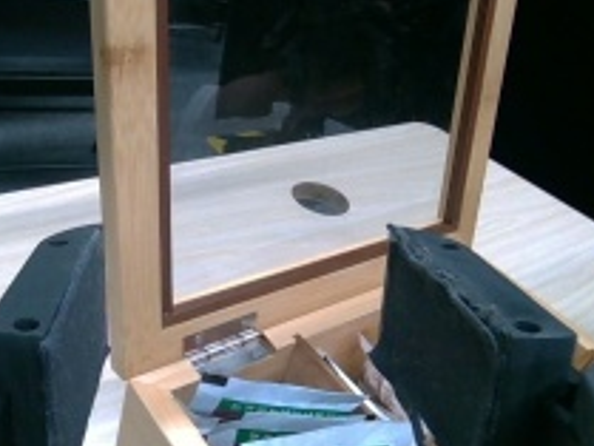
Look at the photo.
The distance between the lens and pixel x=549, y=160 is 1.12 m.
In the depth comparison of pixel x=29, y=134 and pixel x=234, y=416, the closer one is pixel x=234, y=416.
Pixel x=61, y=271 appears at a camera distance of 0.08 m.
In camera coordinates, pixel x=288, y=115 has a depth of 0.26 m.
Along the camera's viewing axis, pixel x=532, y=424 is 0.08 m out.
